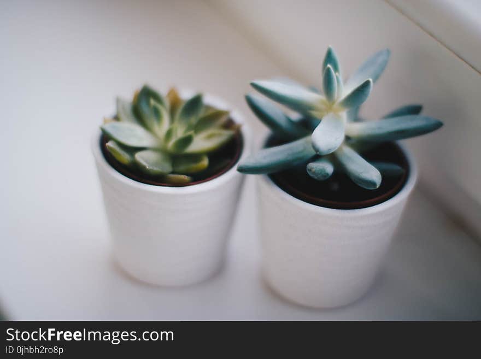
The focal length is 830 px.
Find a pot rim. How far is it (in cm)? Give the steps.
Location: (182, 189)
Edge pixels: (109, 175), (250, 135)
Size in pixels = √((250 - 109)² + (175 - 135)²) = 147 px
Real size ≈ 6.7 cm
Depth = focal length × real size / size in pixels = 830 × 6.7 / 147 = 37.8 cm
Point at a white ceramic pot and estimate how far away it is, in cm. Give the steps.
Location: (170, 221)
Edge pixels: (113, 247), (241, 184)
Size in pixels = √((241 - 113)² + (247 - 184)²) = 143 px
Real size ≈ 6.7 cm
Depth = focal length × real size / size in pixels = 830 × 6.7 / 143 = 38.9 cm
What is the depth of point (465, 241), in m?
0.451
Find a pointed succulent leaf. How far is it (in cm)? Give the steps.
Location: (393, 128)
Edge pixels: (346, 132), (442, 123)
Size in pixels = √((442 - 346)² + (132 - 123)²) = 96 px
Real size ≈ 4.3 cm
Depth = focal length × real size / size in pixels = 830 × 4.3 / 96 = 37.2 cm
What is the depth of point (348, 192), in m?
0.379
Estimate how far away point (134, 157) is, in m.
0.383
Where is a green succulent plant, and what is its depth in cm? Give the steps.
Location: (331, 124)
Edge pixels: (267, 125), (439, 121)
Size in pixels = √((439 - 267)² + (125 - 121)²) = 172 px
Real size ≈ 7.6 cm
Depth = focal length × real size / size in pixels = 830 × 7.6 / 172 = 36.7 cm
